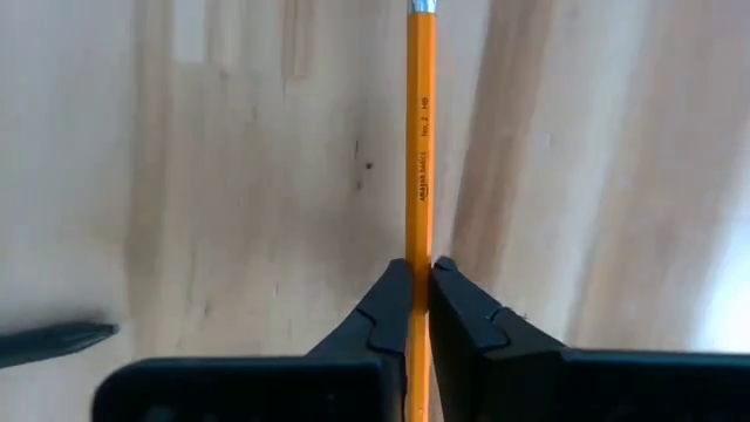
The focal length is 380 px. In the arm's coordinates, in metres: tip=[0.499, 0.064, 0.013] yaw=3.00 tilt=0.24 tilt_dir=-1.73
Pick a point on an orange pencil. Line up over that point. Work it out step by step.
Orange pencil: at (418, 152)
Spot straight below the gripper: (417, 272)
Offset right in the image ≈ -0.002 m
Offset up in the image ≈ 0.035 m
Image right, in the arm's axes = (cos(yaw), sin(yaw)) = (cos(3.00), sin(3.00)) = (-0.990, 0.141)
Image up, in the arm's axes = (-sin(yaw), cos(yaw)) = (-0.141, -0.990)
Move = offset right × image right + offset up × image up = -0.002 × (-0.990, 0.141) + 0.035 × (-0.141, -0.990) = (-0.003, -0.035) m
New position = tip + move = (0.499, 0.064) + (-0.003, -0.035) = (0.496, 0.029) m
Distance to move = √((-0.003)² + (-0.035)²) = 0.035 m
Lined up before moving (within 0.02 m)? 0.035 ≥ 0.02, so no
